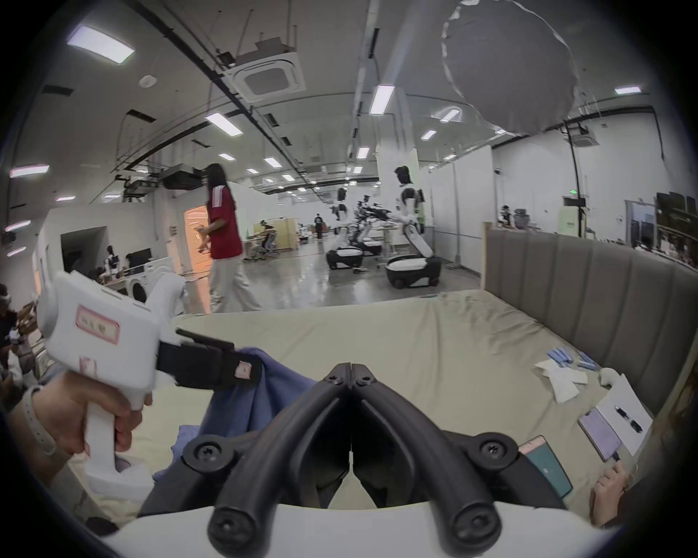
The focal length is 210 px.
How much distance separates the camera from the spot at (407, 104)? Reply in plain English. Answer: Approximately 4.81 m.
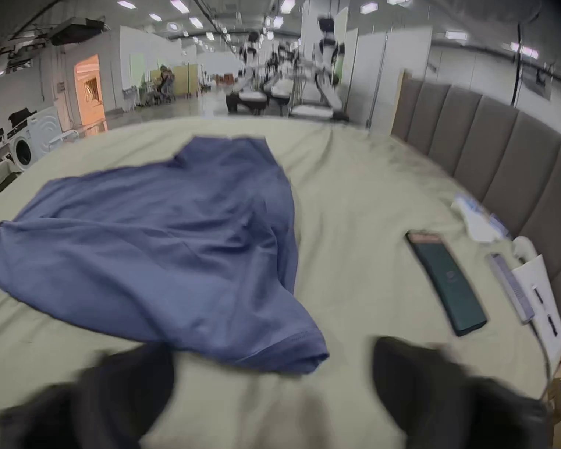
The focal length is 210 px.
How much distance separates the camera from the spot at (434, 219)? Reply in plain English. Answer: Approximately 0.32 m.
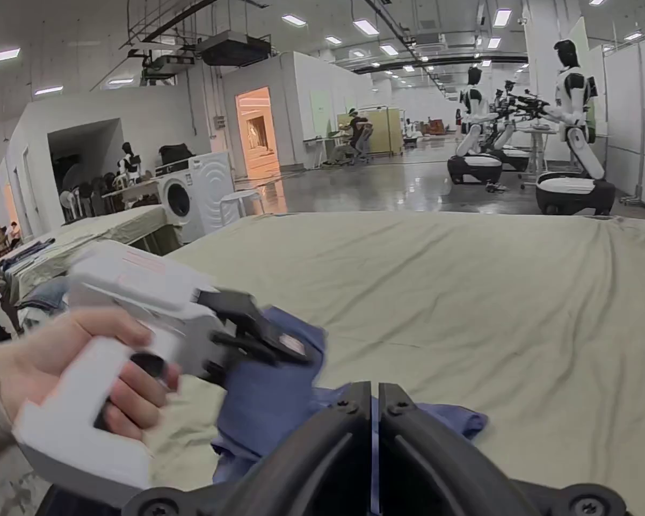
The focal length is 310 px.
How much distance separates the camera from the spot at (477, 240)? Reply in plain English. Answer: Approximately 0.79 m.
